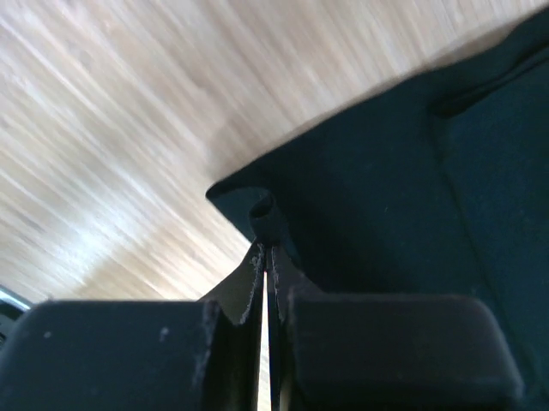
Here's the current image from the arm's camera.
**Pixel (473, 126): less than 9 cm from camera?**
No.

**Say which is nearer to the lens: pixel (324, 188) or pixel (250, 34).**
pixel (250, 34)

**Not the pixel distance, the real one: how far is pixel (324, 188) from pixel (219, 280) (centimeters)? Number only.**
11.3

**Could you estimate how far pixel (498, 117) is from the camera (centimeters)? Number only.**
18.6

